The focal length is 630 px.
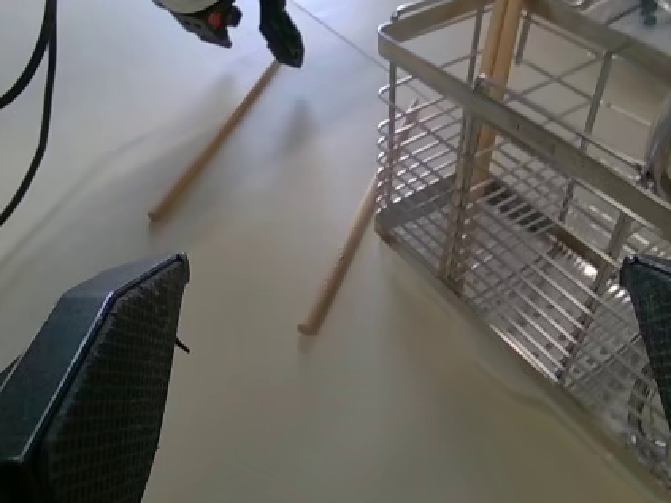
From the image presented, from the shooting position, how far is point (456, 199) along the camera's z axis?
0.314 m

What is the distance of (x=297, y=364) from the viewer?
0.326 m

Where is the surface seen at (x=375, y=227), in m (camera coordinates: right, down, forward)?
(0.025, -0.015, 0.390)

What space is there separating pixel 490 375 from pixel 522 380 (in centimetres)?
1.5

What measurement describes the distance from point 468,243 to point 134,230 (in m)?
0.208

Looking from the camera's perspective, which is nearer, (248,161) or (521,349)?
(521,349)

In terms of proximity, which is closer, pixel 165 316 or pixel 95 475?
pixel 95 475

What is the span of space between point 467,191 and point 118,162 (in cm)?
26.5

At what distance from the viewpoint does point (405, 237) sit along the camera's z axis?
38.2cm

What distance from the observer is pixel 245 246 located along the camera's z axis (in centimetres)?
38.5

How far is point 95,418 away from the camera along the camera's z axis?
6.7cm

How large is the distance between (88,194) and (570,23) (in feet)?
1.034

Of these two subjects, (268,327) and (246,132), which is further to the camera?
(246,132)

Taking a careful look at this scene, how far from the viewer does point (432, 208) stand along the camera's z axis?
1.275 ft

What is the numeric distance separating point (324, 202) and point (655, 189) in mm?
225

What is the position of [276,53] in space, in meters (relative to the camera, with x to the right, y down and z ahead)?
(-0.048, -0.164, 0.509)

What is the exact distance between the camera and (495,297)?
1.136 feet

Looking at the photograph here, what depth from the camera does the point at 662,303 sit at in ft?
0.303

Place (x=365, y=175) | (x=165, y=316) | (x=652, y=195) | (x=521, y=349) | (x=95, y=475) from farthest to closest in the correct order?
(x=365, y=175) > (x=521, y=349) > (x=652, y=195) > (x=165, y=316) > (x=95, y=475)

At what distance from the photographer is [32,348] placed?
0.068m

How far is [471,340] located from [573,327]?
51 mm

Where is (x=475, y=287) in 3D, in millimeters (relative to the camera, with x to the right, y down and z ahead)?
(77, 20, 351)

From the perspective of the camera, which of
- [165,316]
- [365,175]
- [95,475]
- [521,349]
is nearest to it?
[95,475]
